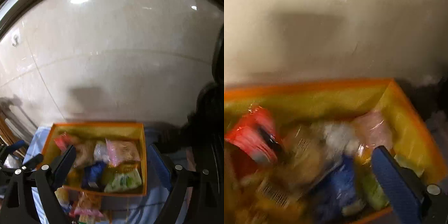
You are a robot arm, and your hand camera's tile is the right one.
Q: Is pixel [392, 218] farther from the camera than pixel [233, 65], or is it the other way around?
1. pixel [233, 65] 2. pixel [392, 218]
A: 2. pixel [392, 218]
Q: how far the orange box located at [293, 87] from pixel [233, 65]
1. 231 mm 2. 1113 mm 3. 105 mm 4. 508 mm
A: 3. 105 mm
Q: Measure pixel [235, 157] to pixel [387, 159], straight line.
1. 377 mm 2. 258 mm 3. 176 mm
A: 2. 258 mm
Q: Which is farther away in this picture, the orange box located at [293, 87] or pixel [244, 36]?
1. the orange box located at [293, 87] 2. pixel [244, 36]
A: 1. the orange box located at [293, 87]
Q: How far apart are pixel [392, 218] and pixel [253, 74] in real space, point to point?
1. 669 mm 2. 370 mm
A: 2. 370 mm
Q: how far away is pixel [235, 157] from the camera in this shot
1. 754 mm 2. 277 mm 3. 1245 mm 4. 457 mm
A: 2. 277 mm
